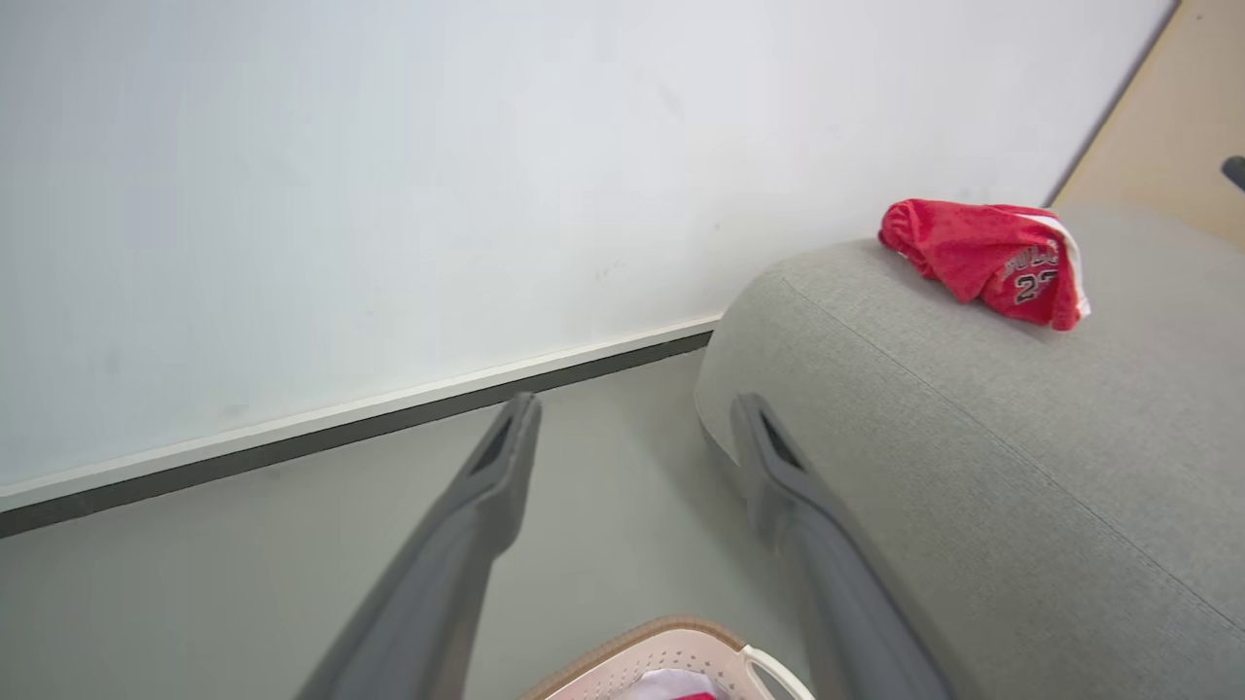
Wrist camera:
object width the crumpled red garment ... 9 centimetres
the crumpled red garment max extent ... 19 centimetres
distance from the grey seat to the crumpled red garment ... 19 centimetres
